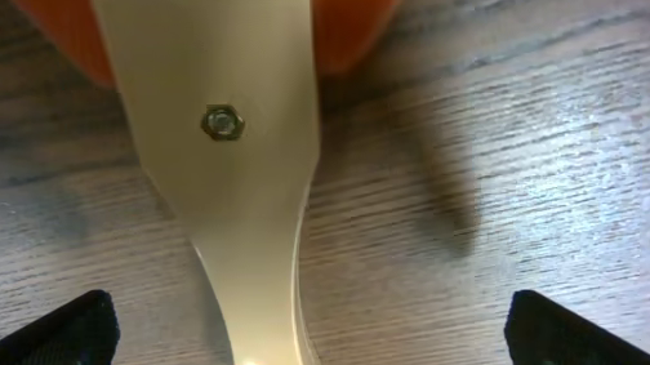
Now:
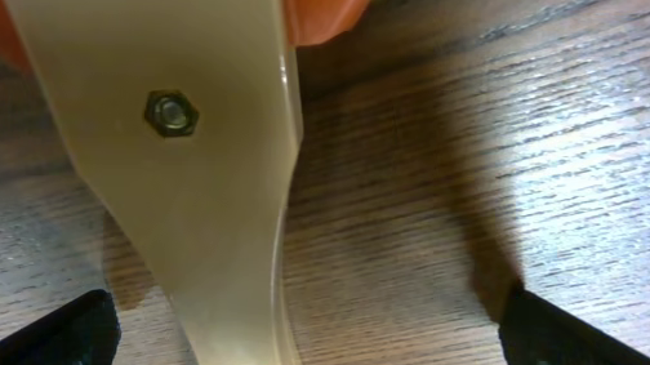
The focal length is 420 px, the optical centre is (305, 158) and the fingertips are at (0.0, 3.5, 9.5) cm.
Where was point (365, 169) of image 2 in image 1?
[369, 169]
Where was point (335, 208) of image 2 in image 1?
[344, 201]
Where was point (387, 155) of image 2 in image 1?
[388, 158]
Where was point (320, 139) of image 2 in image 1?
[332, 144]
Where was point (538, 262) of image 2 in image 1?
[513, 250]
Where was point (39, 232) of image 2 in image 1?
[89, 218]
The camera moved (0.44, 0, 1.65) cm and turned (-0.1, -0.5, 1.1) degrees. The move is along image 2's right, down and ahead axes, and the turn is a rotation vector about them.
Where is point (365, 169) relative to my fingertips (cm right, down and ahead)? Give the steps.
In image 1: (369, 169)
Lens distortion: small
Corrected for the turn = (369, 169) rotated by (0.1, 0.5, -1.1) degrees = (373, 167)
Disparity in x = 373 − 365 = 8 px, too small to triangulate
Estimated depth ≈ 8.1 cm
Right of the camera = (x − centre x) × depth ÷ focal length = (365 − 305) × 8.1 ÷ 420 = 1.2 cm
Down from the camera = (y − centre y) × depth ÷ focal length = (169 − 158) × 8.1 ÷ 420 = 0.2 cm
Offset = (right, down, depth) − fingertips = (1.2, 0.2, 8.1) − (0.0, 3.5, 9.5) = (1.2, -3.3, -1.4) cm
Between the fingers? no
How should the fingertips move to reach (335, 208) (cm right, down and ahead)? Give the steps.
In image 1: (344, 201)
Lens distortion: small
Corrected for the turn = (344, 201) rotated by (0.1, 0.5, -1.1) degrees = (349, 200)
Disparity in x = 349 − 335 = 14 px
Pixels from centre = 349 − 305 = 44 px
Depth = (focal length × move right − pixels from centre × move ahead) ÷ disparity = (420 × 0.44 − 44 × 1.65) ÷ 14 = (184.8 − 72.6) ÷ 14 = 112.2 ÷ 14 = 8.0 cm
Right of the camera = (x − centre x) × depth ÷ focal length = (335 − 305) × 8.0 ÷ 420 = 0.6 cm
Down from the camera = (y − centre y) × depth ÷ focal length = (208 − 158) × 8.0 ÷ 420 = 1.0 cm
Offset = (right, down, depth) − fingertips = (0.6, 1.0, 8.0) − (0.0, 3.5, 9.5) = (0.6, -2.5, -1.5) cm
Between the fingers? no
